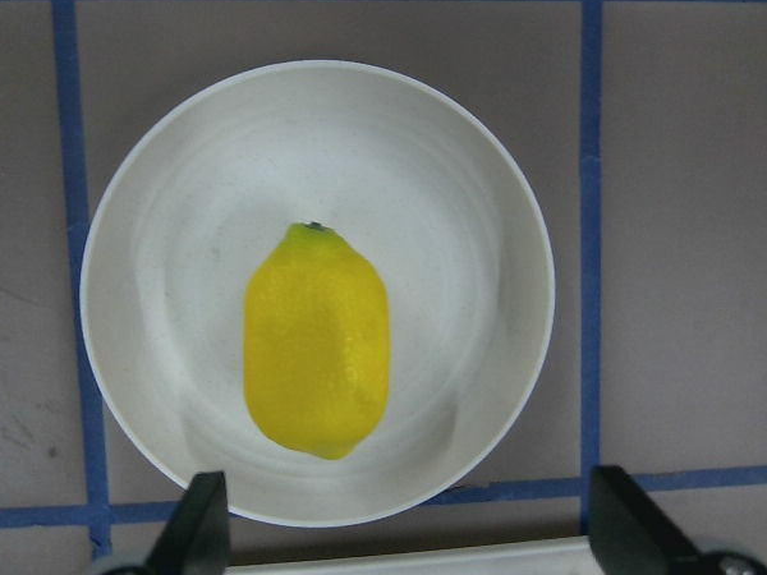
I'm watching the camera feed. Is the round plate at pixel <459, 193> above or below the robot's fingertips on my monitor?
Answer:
In the photo, the round plate at pixel <459, 193> is above the robot's fingertips.
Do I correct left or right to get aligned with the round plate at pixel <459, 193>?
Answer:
Right for the round plate at pixel <459, 193>.
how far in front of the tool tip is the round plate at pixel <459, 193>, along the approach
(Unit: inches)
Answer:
Approximately 4.5 in.
